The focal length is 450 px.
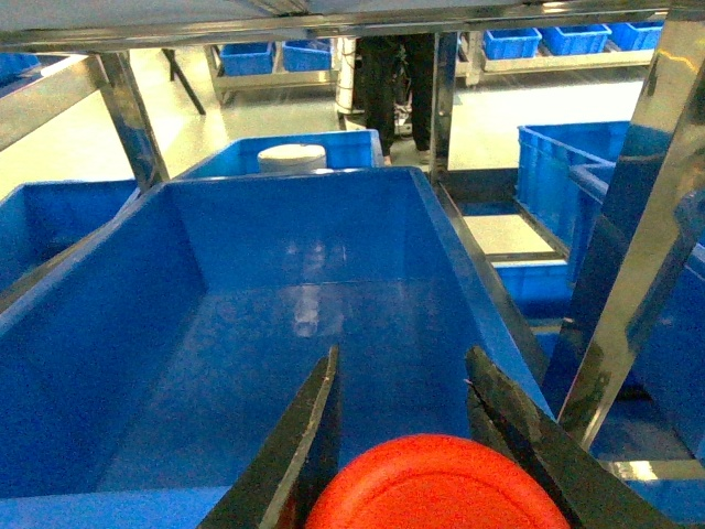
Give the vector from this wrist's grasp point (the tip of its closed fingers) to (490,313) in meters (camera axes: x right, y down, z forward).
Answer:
(0.076, 0.004, 0.190)

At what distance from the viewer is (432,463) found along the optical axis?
0.07m

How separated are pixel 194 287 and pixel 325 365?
59.0 cm

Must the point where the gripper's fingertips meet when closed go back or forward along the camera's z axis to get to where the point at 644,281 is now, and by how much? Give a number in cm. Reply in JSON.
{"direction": "forward", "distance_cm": 16.7}

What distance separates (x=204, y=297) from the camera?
25.61 inches

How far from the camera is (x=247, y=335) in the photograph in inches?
22.48

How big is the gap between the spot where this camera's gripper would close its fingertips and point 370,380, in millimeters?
404

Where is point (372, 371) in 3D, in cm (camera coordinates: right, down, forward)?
(1.3, 11.2, 50.4)

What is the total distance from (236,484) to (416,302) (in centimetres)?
48.3

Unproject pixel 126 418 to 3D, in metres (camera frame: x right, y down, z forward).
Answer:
(-0.234, 0.145, 0.440)

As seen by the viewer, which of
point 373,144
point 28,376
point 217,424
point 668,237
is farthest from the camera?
point 373,144

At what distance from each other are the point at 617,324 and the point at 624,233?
6.9 cm

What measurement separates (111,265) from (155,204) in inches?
5.29

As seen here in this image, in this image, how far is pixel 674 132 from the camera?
21.2cm

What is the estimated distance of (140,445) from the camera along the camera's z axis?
0.43 meters

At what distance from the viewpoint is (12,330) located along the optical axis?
1.031 feet

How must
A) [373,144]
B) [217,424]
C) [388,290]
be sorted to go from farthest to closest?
[373,144] → [388,290] → [217,424]

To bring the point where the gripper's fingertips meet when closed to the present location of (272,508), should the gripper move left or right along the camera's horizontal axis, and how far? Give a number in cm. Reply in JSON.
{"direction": "left", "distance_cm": 2.1}

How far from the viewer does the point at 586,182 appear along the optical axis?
535 mm

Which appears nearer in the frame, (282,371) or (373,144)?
(282,371)

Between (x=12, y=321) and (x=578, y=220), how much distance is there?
61.1 cm

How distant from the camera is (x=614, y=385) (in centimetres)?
32.8

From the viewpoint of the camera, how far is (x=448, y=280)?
0.36 m

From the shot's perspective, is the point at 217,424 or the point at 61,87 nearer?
the point at 217,424

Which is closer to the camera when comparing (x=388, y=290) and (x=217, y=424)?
(x=217, y=424)

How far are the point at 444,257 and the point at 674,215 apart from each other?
0.17 metres

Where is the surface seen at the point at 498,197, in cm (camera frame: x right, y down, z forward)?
(31.7, -17.4, 102.0)
